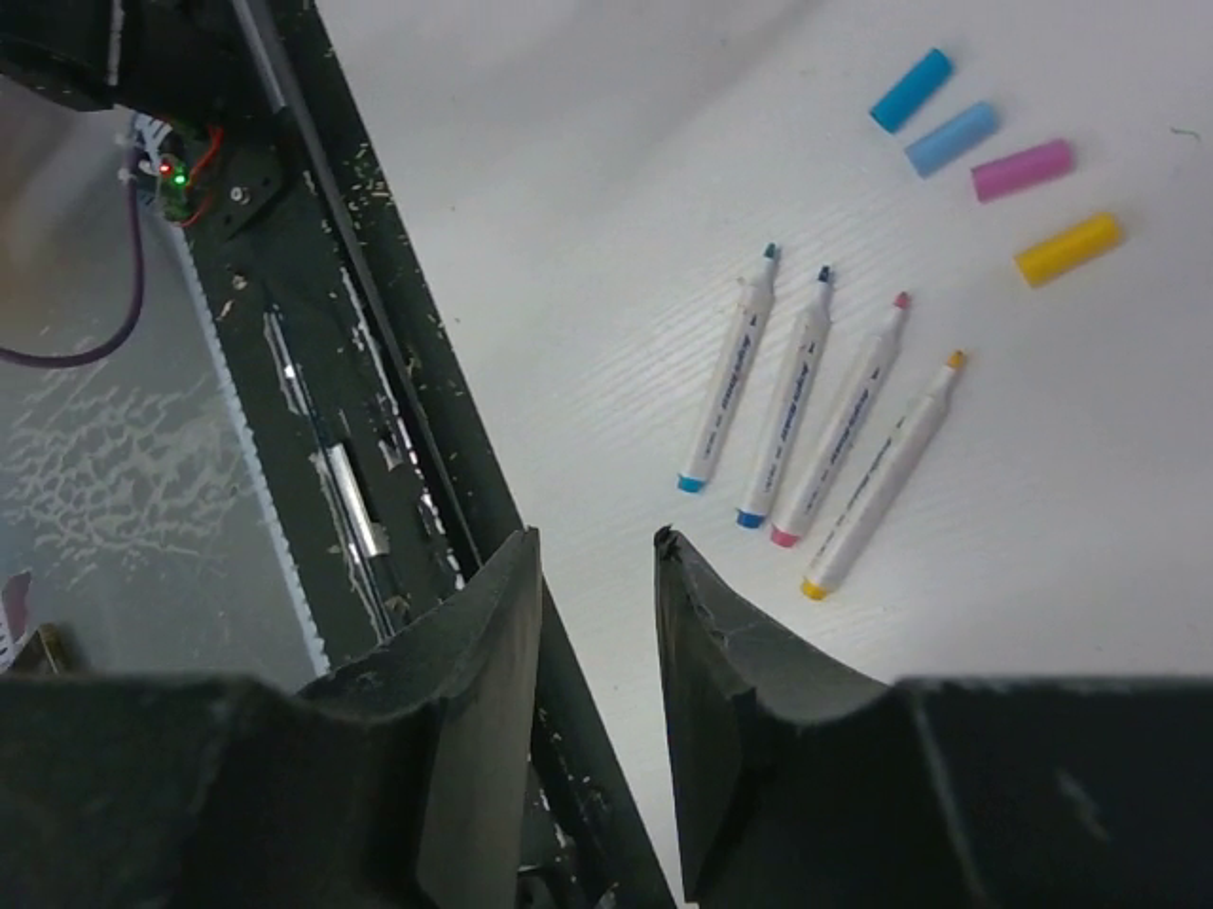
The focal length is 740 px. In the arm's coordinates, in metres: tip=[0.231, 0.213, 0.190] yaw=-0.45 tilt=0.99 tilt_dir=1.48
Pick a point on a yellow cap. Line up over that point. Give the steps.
Yellow cap: at (1043, 264)
Going straight down, the gripper lands at: (795, 501)
Offset right in the picture ≈ 0.088 m
Offset up in the picture ≈ 0.086 m
Picture right, in the arm's axes = (cos(yaw), sin(yaw)) = (cos(-0.45), sin(-0.45)) = (0.900, -0.435)
Picture up, in the arm's axes = (-sin(yaw), cos(yaw)) = (0.435, 0.900)
Move = offset right · picture right + offset up · picture up = 0.088 · (0.900, -0.435) + 0.086 · (0.435, 0.900) = (0.117, 0.039) m
Target = tip + move = (0.231, 0.213) + (0.117, 0.039) = (0.348, 0.252) m
Distance to move = √(0.117² + 0.039²) = 0.123 m
Lined up before the move (within 0.02 m)? 0.123 ≥ 0.02, so no
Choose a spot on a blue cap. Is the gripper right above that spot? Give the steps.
Blue cap: at (975, 124)
Going straight down, the gripper lands at: (795, 501)
Offset right in the picture ≈ 0.067 m
Offset up in the picture ≈ 0.140 m
Picture right, in the arm's axes = (cos(yaw), sin(yaw)) = (cos(-0.45), sin(-0.45)) = (0.900, -0.435)
Picture up, in the arm's axes = (-sin(yaw), cos(yaw)) = (0.435, 0.900)
Move = offset right · picture right + offset up · picture up = 0.067 · (0.900, -0.435) + 0.140 · (0.435, 0.900) = (0.121, 0.097) m
Target = tip + move = (0.231, 0.213) + (0.121, 0.097) = (0.352, 0.310) m
Distance to move = √(0.121² + 0.097²) = 0.155 m
Lined up (within 0.02 m)? 0.155 ≥ 0.02, so no
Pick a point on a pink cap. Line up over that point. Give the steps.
Pink cap: at (1033, 165)
Going straight down, the gripper lands at: (795, 501)
Offset right in the picture ≈ 0.086 m
Offset up in the picture ≈ 0.121 m
Picture right, in the arm's axes = (cos(yaw), sin(yaw)) = (cos(-0.45), sin(-0.45)) = (0.900, -0.435)
Picture up, in the arm's axes = (-sin(yaw), cos(yaw)) = (0.435, 0.900)
Move = offset right · picture right + offset up · picture up = 0.086 · (0.900, -0.435) + 0.121 · (0.435, 0.900) = (0.130, 0.071) m
Target = tip + move = (0.231, 0.213) + (0.130, 0.071) = (0.361, 0.284) m
Distance to move = √(0.130² + 0.071²) = 0.148 m
Lined up before the move (within 0.02 m)? 0.148 ≥ 0.02, so no
